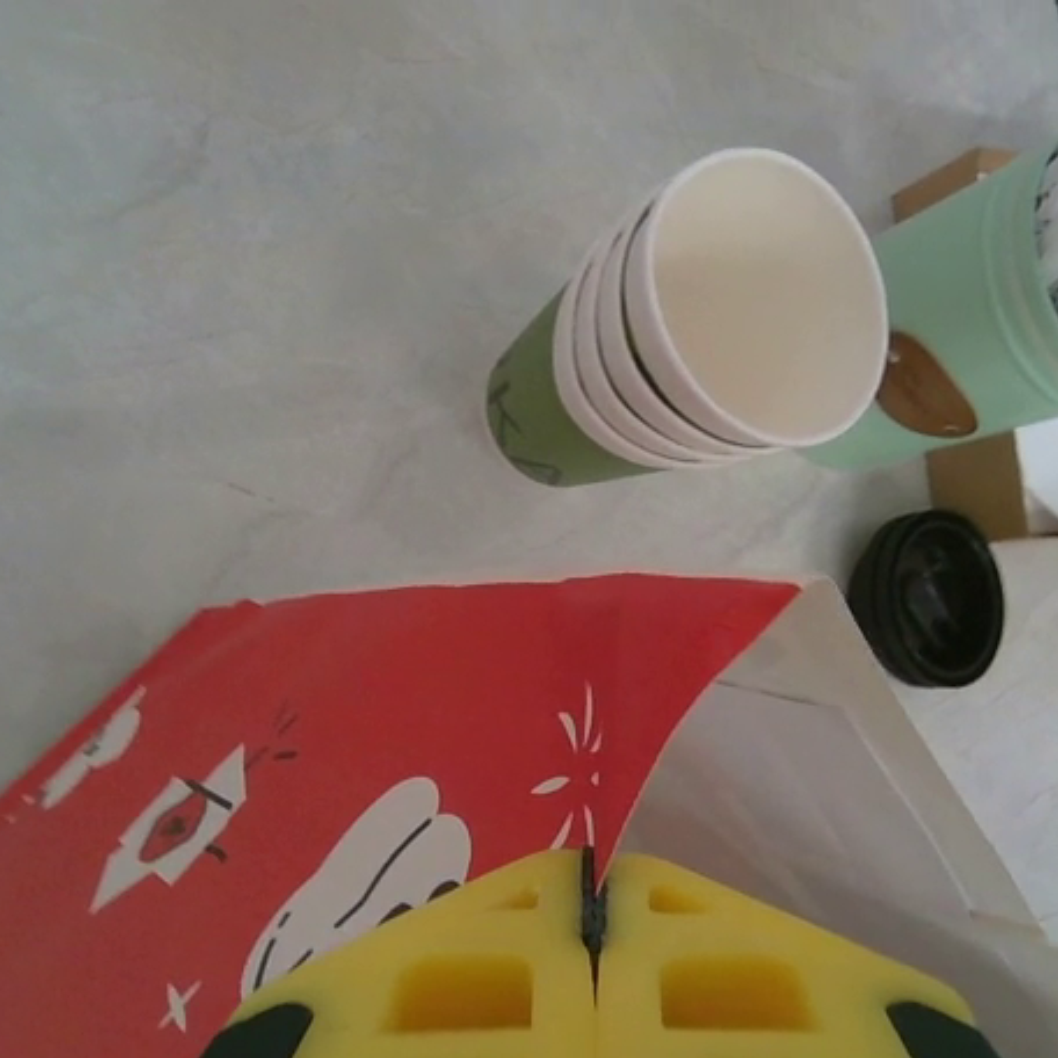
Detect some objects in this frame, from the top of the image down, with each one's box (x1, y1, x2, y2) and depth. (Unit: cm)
1. paper cup: [624, 148, 889, 448]; 30.6 cm
2. paper cup: [596, 204, 770, 459]; 26.1 cm
3. paper cup: [573, 225, 740, 466]; 27.6 cm
4. green cup: [487, 290, 652, 487]; 33.2 cm
5. black plastic lid: [847, 510, 1005, 687]; 47.1 cm

